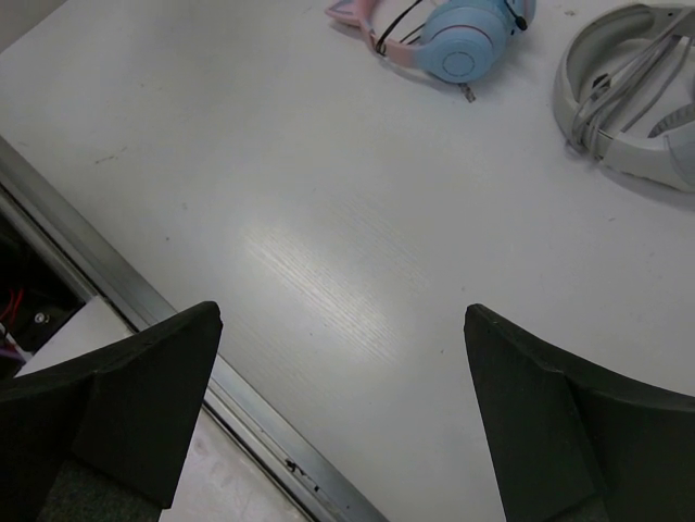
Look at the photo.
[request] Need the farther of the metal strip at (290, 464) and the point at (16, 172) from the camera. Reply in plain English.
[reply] It's the point at (16, 172).
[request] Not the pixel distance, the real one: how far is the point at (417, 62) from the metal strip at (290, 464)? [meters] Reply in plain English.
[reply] That's roughly 0.420 m.
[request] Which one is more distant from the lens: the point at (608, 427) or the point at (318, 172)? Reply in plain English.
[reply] Probably the point at (318, 172).
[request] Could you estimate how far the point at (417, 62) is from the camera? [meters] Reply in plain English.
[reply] I'd estimate 0.460 m.
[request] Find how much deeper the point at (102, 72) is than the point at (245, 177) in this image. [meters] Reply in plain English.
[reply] Something like 0.076 m.
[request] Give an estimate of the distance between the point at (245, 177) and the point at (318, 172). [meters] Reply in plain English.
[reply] I get 0.081 m.
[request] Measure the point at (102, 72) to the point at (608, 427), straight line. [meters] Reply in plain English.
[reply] My estimate is 0.658 m.
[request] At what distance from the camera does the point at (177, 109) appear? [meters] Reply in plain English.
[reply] 0.509 m from the camera.
